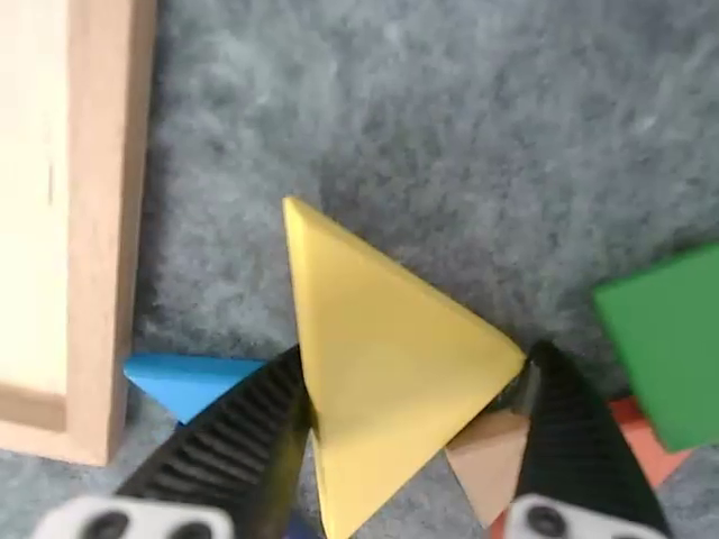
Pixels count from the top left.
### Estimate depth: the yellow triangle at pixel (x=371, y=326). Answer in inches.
~3.7 in

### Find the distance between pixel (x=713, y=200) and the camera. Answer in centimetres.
~9.5 cm

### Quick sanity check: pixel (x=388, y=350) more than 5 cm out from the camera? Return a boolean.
True

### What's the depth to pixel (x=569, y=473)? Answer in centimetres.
~8.1 cm

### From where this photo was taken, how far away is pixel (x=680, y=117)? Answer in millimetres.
~88 mm

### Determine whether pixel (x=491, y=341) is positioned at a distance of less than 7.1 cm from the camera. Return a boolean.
False

